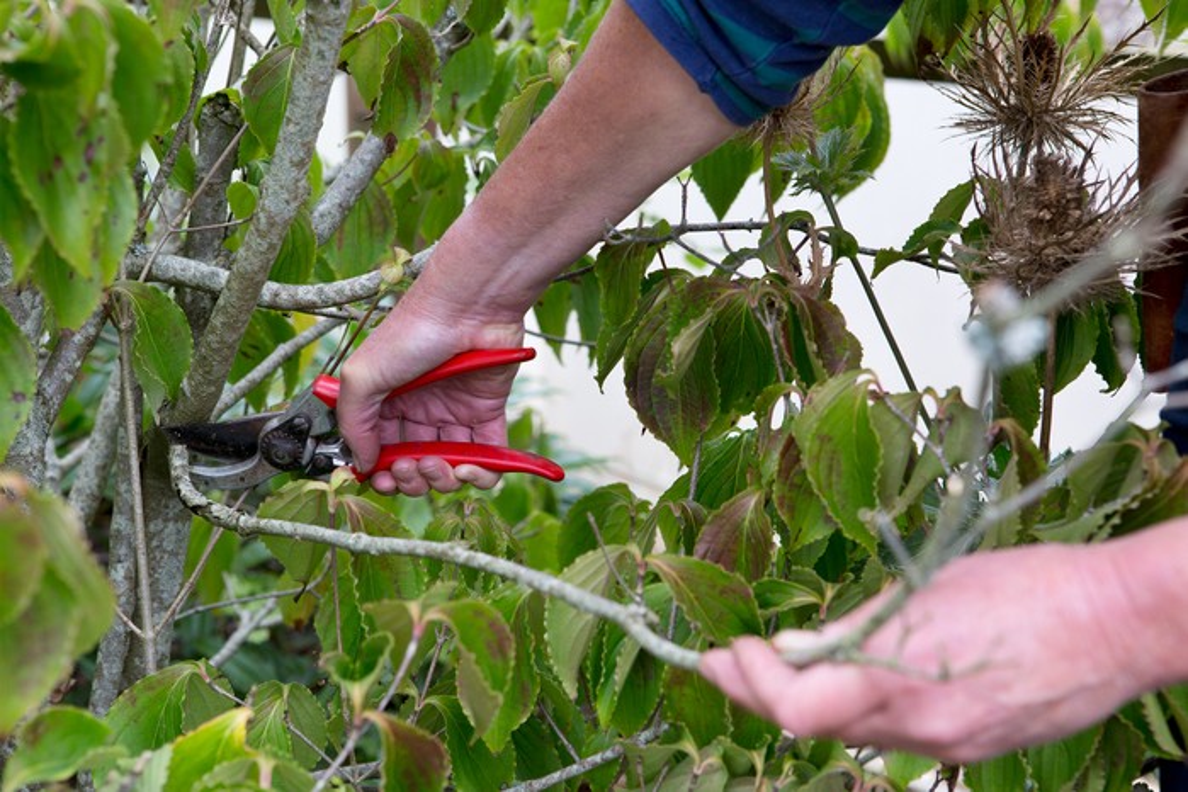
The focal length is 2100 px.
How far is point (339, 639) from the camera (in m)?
1.062
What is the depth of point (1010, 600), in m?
0.811
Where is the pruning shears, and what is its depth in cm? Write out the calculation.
Location: (323, 441)
Edge pixels: (174, 441), (558, 464)
Size in the image = √((558 - 174)² + (464 - 441)²) = 385 px
Actual size ≈ 21.9 cm
Distance from the camera = focal length × actual size / size in the image = 2100 × 21.9 / 385 = 119.5 cm
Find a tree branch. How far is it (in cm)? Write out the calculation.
Location: (441, 553)
Edge pixels: (175, 486), (695, 655)
Size in the image = √((695 - 175)² + (655 - 486)²) = 547 px
Actual size ≈ 23.7 cm
Distance from the camera = focal length × actual size / size in the image = 2100 × 23.7 / 547 = 91.0 cm
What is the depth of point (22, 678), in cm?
80.9
